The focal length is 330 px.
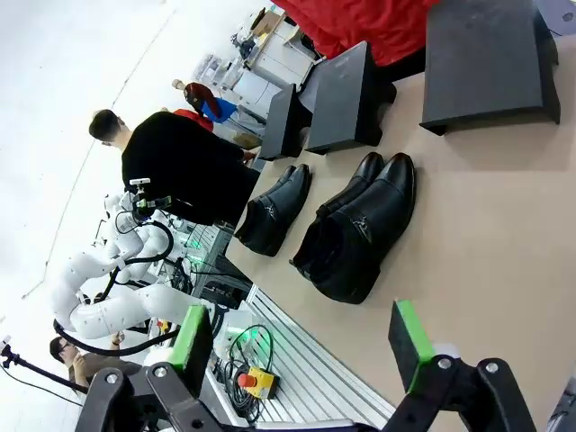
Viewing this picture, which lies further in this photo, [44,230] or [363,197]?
[44,230]

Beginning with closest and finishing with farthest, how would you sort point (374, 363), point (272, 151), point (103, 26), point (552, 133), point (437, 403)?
1. point (437, 403)
2. point (552, 133)
3. point (374, 363)
4. point (272, 151)
5. point (103, 26)

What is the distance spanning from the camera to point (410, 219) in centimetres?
49.8

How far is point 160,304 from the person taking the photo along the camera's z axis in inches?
37.21

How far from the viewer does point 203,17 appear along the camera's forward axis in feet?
16.07

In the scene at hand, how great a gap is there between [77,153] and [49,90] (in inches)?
48.20

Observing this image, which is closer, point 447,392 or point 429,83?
point 447,392

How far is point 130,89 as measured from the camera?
4679 millimetres

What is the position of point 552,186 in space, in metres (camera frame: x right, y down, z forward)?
(0.314, -0.042, 0.296)

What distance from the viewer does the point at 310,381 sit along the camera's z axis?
0.74 meters

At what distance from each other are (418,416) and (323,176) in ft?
2.51

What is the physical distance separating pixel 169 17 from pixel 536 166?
606.7 cm

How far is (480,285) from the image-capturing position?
345mm

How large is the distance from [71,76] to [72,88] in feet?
0.73

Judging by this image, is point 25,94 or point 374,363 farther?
point 25,94

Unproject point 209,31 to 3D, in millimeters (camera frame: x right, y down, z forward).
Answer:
(-1419, -3393, 5021)

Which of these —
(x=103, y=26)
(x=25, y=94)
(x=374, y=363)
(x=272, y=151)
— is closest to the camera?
(x=374, y=363)

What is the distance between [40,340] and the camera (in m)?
3.29

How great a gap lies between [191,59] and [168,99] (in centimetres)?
81.7

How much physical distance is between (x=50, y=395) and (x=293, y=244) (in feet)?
12.72

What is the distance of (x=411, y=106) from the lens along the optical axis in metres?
0.61

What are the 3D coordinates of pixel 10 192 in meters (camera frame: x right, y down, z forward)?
(-4.517, -0.485, 3.881)

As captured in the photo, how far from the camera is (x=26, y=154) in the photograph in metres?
3.96
